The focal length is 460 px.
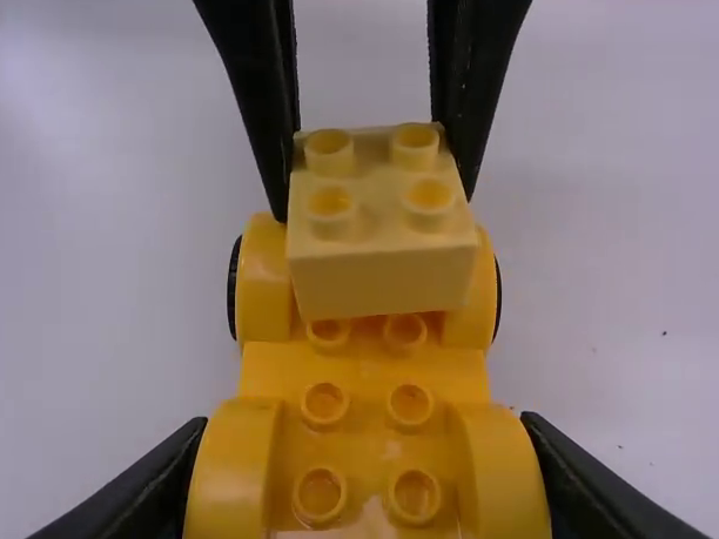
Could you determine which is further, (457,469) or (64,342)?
(64,342)

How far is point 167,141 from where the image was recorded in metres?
0.172

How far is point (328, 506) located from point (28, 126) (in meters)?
0.181

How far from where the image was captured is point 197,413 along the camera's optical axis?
0.108 m

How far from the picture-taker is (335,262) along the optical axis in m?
0.081

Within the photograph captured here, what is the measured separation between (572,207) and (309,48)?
5.67 inches

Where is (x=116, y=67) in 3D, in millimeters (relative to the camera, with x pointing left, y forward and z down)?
(108, 204, -90)

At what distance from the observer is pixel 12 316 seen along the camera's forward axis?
12.2cm

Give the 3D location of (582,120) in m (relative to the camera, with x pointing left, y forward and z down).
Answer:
(-0.095, 0.194, -0.063)

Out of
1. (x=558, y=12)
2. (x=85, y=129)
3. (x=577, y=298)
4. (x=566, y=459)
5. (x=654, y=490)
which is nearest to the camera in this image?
(x=566, y=459)

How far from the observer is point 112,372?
0.114 meters

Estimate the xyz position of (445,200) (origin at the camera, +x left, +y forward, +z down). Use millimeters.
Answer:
(-16, 83, -12)

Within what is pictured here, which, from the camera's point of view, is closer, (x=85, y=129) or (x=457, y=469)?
(x=457, y=469)

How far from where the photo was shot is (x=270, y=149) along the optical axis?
89 mm

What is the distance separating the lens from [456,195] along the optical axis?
0.274 feet

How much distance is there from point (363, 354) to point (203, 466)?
3.8 centimetres

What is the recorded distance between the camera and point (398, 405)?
0.091m

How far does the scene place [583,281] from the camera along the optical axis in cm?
13.9

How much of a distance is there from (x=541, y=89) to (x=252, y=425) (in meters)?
0.196

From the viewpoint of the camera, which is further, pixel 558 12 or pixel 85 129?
pixel 558 12

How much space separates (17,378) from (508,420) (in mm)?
114

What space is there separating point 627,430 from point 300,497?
0.266 feet

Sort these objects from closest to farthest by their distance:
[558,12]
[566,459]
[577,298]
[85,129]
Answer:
[566,459]
[577,298]
[85,129]
[558,12]
